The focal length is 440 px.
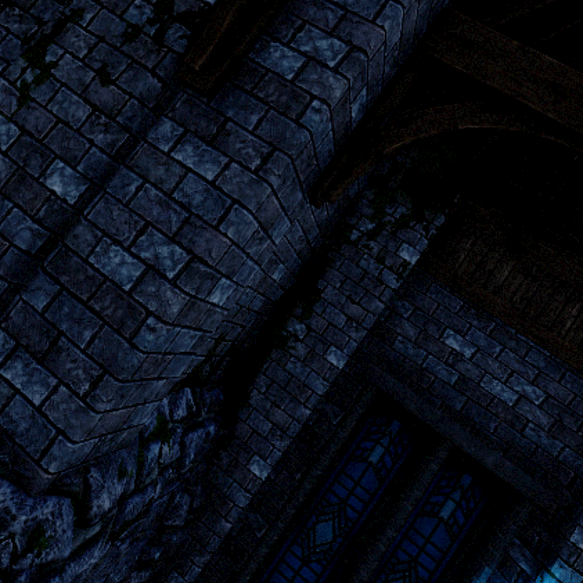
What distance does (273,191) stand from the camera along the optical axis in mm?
2496

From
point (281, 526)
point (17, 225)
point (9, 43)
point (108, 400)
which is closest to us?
point (108, 400)

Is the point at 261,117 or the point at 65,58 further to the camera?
the point at 65,58

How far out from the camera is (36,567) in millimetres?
2463

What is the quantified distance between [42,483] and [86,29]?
2.64 m

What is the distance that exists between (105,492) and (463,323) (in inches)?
161

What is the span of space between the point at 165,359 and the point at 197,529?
3.32 metres

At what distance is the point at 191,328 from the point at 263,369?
2636 mm

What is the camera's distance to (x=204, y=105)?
8.28 feet

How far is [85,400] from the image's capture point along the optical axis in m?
2.38

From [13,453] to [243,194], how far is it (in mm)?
1778

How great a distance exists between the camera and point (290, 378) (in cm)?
521

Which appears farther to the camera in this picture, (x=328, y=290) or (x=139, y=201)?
(x=328, y=290)

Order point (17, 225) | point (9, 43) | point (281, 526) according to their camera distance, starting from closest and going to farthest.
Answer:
1. point (17, 225)
2. point (9, 43)
3. point (281, 526)

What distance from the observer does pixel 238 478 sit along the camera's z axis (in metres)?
5.15

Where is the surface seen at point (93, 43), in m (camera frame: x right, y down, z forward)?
(-1.23, -1.55, 2.71)

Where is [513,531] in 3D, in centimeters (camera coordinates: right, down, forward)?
(235, 251, 477)

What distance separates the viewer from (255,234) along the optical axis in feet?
8.76

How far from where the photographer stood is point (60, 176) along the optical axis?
2.61 metres

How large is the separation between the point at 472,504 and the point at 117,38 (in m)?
5.80

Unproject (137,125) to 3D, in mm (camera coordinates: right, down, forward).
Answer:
(-917, -1005, 2635)

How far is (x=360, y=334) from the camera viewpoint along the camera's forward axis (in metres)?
5.16

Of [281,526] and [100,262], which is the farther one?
[281,526]
